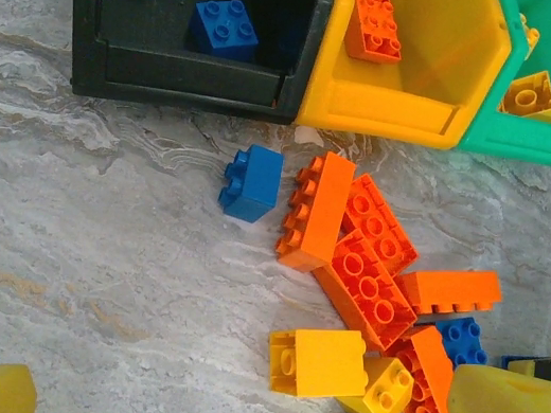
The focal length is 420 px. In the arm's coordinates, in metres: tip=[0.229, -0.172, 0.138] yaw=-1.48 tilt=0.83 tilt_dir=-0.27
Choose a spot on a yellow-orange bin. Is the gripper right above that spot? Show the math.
Yellow-orange bin: pixel (449, 61)
Going straight down, the gripper lands at: (150, 377)
Offset right in the picture: about 0.176 m
Offset up in the picture: about 0.198 m
Picture right, in the arm's axes = (cos(yaw), sin(yaw)) = (cos(-1.48), sin(-1.48)) = (0.091, -0.996)
Picture up, in the arm's axes = (-sin(yaw), cos(yaw)) = (0.996, 0.091)
Move = offset right * picture right + offset up * picture up = 0.176 * (0.091, -0.996) + 0.198 * (0.996, 0.091) = (0.213, -0.157) m
New position = tip + move = (0.229, -0.172) + (0.213, -0.157) = (0.442, -0.329) m
Distance to move = sqrt(0.213^2 + (-0.157)^2) = 0.265 m
Lined up (within 0.02 m)? 0.265 >= 0.02, so no
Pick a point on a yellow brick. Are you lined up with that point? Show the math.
Yellow brick: pixel (313, 363)
Going straight down, the gripper lands at: (150, 377)
Offset right in the picture: about 0.072 m
Offset up in the picture: about 0.008 m
Picture right, in the arm's axes = (cos(yaw), sin(yaw)) = (cos(-1.48), sin(-1.48)) = (0.091, -0.996)
Picture up, in the arm's axes = (-sin(yaw), cos(yaw)) = (0.996, 0.091)
Move = offset right * picture right + offset up * picture up = 0.072 * (0.091, -0.996) + 0.008 * (0.996, 0.091) = (0.015, -0.071) m
New position = tip + move = (0.229, -0.172) + (0.015, -0.071) = (0.244, -0.243) m
Distance to move = sqrt(0.015^2 + (-0.071)^2) = 0.073 m
Lined up (within 0.02 m)? 0.073 >= 0.02, so no
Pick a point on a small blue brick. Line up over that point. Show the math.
Small blue brick: pixel (247, 197)
Going straight down, the gripper lands at: (150, 377)
Offset right in the picture: about 0.038 m
Offset up in the picture: about 0.088 m
Picture right, in the arm's axes = (cos(yaw), sin(yaw)) = (cos(-1.48), sin(-1.48)) = (0.091, -0.996)
Picture up, in the arm's axes = (-sin(yaw), cos(yaw)) = (0.996, 0.091)
Move = offset right * picture right + offset up * picture up = 0.038 * (0.091, -0.996) + 0.088 * (0.996, 0.091) = (0.091, -0.030) m
New position = tip + move = (0.229, -0.172) + (0.091, -0.030) = (0.320, -0.202) m
Distance to move = sqrt(0.091^2 + (-0.030)^2) = 0.096 m
Lined up before moving (within 0.02 m)? 0.096 >= 0.02, so no
